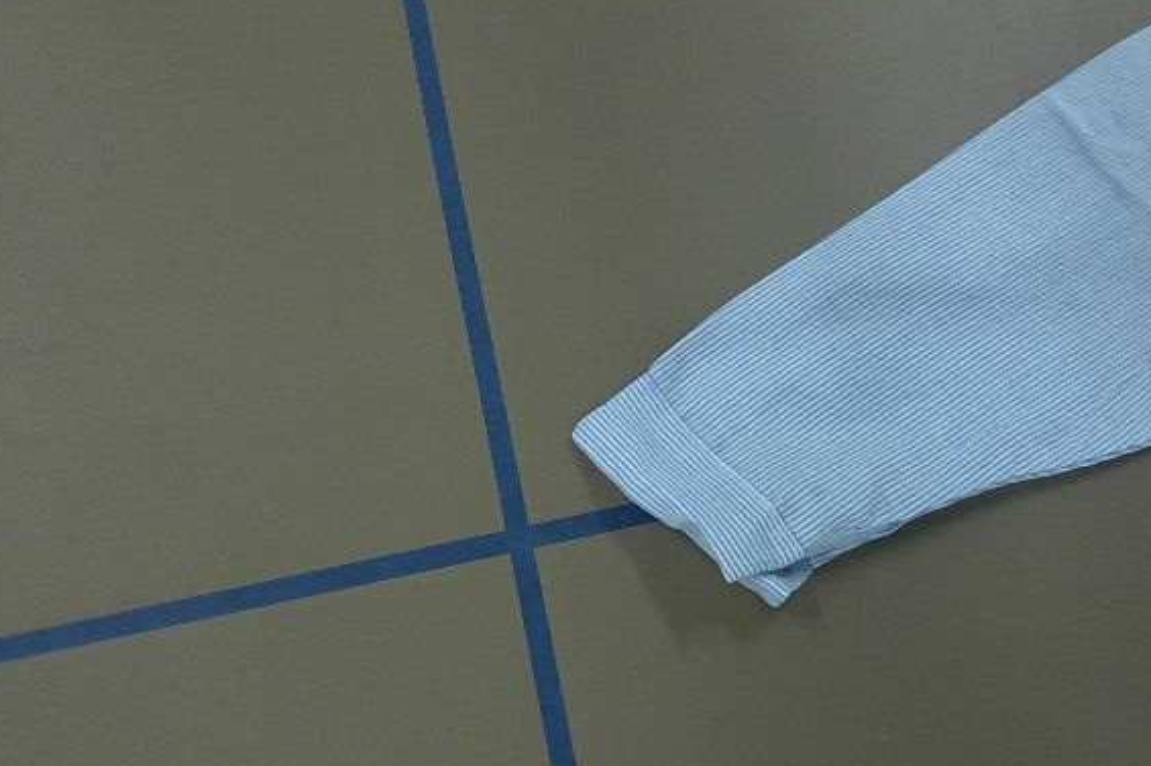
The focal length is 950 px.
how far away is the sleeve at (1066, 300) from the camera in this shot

Approximately 43.8 cm.

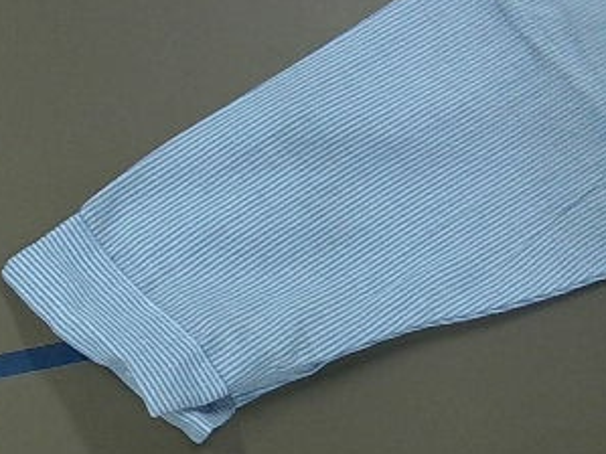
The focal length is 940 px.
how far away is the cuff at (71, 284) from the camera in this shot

Approximately 40.6 cm.

